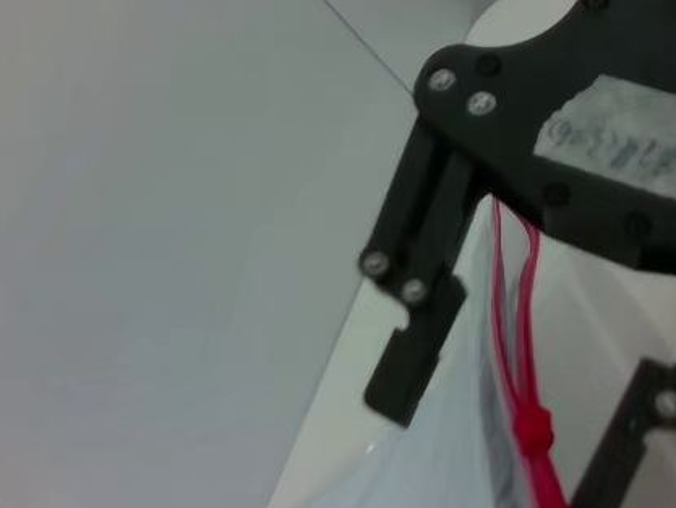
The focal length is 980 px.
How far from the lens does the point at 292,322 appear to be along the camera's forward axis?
0.599m

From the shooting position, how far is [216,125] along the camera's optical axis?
0.584 m

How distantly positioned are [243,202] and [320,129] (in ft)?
0.304

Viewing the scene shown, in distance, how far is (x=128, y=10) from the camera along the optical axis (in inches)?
21.76

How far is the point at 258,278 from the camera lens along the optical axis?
1.923 ft

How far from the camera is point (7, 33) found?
1.615 feet

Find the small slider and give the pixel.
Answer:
(534, 429)

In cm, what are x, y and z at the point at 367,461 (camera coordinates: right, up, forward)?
(1.5, -10.5, 50.6)

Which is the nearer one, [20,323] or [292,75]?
[20,323]

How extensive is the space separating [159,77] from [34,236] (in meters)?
0.131

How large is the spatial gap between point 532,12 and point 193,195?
11.83 inches

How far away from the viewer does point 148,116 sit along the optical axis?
0.548 metres

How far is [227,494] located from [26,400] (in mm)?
132

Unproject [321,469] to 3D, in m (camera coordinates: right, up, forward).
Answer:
(-0.009, -0.116, 0.536)

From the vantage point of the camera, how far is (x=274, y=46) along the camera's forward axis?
2.084 feet

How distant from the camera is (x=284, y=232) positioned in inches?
23.99
